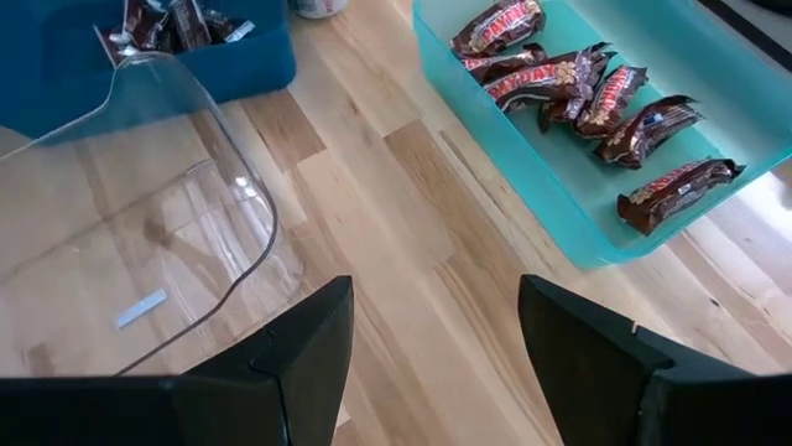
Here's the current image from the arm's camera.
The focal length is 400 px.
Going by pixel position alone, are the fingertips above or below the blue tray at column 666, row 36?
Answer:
Below.
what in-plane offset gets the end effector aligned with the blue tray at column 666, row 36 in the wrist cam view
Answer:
Right by 208 millimeters / up by 85 millimeters.
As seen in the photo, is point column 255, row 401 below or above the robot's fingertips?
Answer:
Below.
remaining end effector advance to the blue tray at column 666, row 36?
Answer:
273 millimeters.
